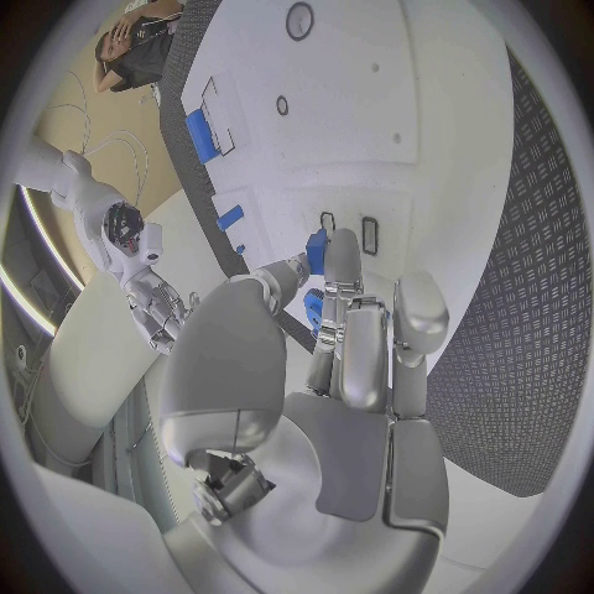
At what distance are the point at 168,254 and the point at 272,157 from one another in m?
1.623

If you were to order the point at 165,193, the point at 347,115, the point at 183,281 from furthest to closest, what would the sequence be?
the point at 183,281 > the point at 165,193 > the point at 347,115

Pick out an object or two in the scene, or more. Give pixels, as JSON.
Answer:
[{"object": "blue peg", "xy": [317, 251]}]

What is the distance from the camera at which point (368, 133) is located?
0.070 metres

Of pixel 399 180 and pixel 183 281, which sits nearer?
pixel 399 180

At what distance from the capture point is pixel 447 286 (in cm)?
8.6

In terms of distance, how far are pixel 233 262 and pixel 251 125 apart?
0.391 m

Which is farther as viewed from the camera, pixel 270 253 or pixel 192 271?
pixel 192 271

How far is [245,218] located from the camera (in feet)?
0.733

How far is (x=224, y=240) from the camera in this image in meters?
0.427

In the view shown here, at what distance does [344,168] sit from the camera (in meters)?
0.099

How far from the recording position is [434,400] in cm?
16.3

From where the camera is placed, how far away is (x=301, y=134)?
0.097 meters

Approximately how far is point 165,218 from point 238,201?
1.500m

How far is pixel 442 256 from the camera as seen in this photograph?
80 mm

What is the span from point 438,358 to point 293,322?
0.310 m

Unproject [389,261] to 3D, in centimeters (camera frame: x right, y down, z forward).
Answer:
(6.3, -2.2, 10.8)

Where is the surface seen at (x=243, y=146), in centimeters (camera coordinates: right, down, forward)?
(-6.4, -13.8, 15.2)
